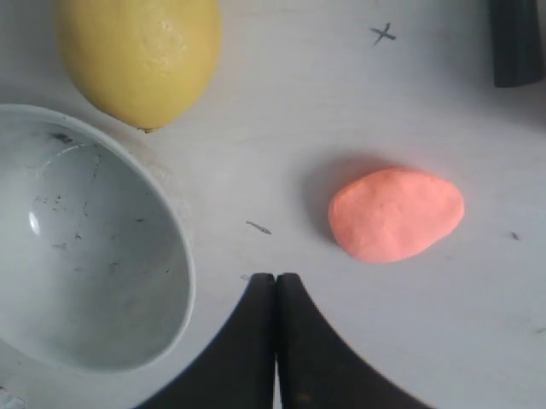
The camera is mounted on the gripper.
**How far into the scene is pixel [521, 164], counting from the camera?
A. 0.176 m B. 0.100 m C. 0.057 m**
A.

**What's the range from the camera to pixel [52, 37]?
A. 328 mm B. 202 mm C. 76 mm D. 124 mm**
B.

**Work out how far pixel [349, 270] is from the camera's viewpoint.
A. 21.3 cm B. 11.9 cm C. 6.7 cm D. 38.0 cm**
A.

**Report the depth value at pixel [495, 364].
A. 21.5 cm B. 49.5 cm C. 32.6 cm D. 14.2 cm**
A.

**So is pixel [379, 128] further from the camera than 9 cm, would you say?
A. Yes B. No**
A.

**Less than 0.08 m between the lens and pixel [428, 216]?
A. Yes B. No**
B.

